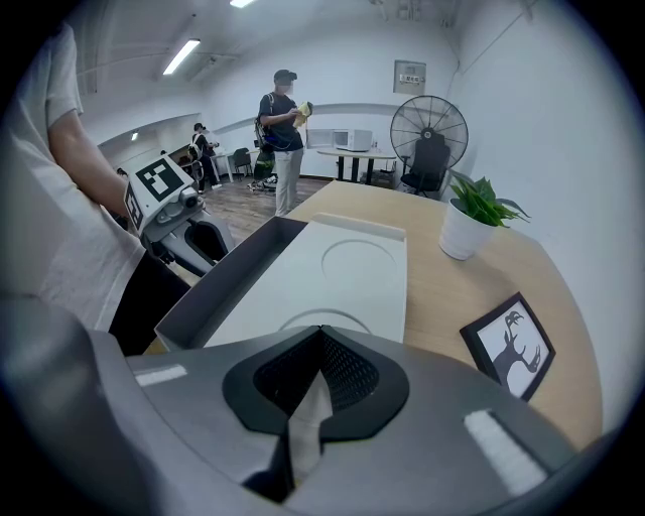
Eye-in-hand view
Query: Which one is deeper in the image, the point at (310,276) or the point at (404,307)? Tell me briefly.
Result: The point at (310,276) is deeper.
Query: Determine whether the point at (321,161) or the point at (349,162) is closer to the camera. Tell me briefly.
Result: The point at (349,162) is nearer.
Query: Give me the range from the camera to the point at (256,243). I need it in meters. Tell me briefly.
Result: Depth: 0.24m.
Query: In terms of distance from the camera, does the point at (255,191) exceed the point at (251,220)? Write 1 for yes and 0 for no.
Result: 1
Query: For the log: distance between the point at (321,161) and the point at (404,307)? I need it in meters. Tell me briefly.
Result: Just about 3.29m.
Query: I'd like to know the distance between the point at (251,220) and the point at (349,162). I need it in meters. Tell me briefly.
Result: 1.85m or so.
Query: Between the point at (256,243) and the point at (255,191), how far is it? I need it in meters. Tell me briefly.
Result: Estimated: 3.23m.
